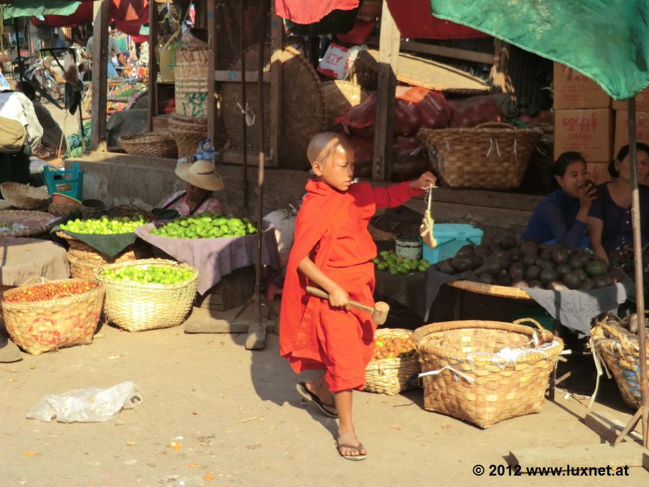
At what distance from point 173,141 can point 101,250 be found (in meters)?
2.77

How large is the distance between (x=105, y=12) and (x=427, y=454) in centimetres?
772

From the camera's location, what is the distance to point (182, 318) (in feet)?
21.2

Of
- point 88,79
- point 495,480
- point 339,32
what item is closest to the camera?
point 495,480

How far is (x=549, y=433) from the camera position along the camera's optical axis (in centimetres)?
433

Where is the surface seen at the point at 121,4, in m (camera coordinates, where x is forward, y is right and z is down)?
(14.51, -3.84, -4.51)

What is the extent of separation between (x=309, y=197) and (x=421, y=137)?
9.72 feet

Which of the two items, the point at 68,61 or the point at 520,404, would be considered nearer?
the point at 520,404

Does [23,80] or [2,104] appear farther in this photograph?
[23,80]

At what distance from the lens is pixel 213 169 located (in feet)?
24.1

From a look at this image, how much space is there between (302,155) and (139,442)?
4.43 metres

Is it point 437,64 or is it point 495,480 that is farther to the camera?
point 437,64

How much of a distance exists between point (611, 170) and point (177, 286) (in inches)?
136

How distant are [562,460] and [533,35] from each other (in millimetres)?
2074

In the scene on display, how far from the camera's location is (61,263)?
21.7ft

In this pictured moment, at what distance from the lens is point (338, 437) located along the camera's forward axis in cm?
420

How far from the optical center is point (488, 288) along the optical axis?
15.4ft

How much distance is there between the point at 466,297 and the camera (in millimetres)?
5773

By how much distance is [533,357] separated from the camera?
13.9ft

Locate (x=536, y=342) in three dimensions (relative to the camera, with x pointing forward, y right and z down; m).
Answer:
(4.55, 1.26, 0.58)

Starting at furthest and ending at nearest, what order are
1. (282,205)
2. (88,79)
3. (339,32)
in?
(88,79) → (282,205) → (339,32)

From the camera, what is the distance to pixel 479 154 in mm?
6531

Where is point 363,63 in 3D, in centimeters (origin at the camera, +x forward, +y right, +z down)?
(928, 47, -218)
